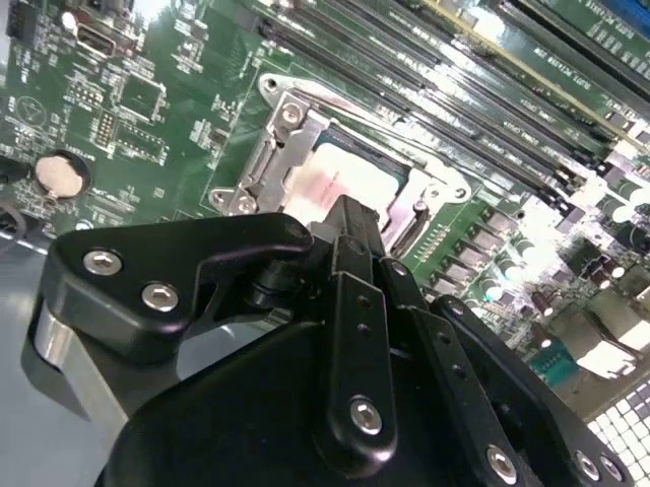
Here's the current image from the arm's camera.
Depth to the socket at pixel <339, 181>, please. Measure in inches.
6.9 inches
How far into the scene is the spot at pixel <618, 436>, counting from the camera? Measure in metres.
0.190 metres
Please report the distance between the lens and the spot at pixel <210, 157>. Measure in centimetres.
17.9 centimetres
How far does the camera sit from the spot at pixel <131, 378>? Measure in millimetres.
68 millimetres
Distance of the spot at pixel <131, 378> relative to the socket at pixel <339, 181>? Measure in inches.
4.9 inches
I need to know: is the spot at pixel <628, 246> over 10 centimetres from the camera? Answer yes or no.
yes
